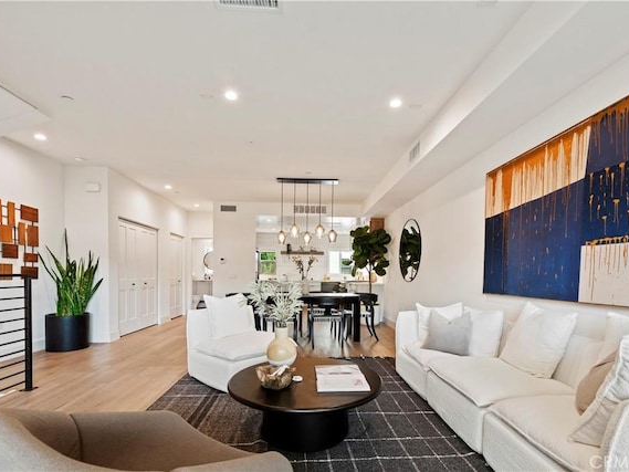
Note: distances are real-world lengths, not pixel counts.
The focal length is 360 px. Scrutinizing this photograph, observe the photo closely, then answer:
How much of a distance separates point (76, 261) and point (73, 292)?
0.65m

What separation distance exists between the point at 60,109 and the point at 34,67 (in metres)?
0.88

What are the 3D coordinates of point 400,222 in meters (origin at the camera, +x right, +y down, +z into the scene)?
(1.77, -0.27, 7.37)

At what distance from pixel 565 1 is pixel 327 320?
16.7ft

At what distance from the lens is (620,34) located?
1962 millimetres

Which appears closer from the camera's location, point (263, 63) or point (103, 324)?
point (263, 63)

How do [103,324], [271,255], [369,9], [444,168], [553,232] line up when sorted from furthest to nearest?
[271,255], [103,324], [444,168], [553,232], [369,9]

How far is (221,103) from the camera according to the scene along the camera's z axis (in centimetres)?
357

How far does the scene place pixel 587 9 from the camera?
176 cm

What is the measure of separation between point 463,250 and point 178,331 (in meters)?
5.56

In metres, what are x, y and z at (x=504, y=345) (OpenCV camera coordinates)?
(1.67, 0.96, 3.14)

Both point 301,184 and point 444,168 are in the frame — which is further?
point 301,184

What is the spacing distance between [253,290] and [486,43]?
2.42m

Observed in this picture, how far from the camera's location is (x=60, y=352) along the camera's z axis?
17.4ft

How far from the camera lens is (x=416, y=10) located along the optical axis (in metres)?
2.20

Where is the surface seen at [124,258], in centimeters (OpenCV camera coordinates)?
(-349, 41, 675)

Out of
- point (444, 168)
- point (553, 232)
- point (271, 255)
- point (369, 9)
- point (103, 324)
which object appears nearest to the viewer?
point (369, 9)

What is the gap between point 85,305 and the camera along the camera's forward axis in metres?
5.73

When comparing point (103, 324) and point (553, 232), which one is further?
point (103, 324)

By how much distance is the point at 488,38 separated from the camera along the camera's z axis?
2443 mm

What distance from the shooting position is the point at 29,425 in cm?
121

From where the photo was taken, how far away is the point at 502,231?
3.60 m

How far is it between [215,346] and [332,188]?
4.54 m
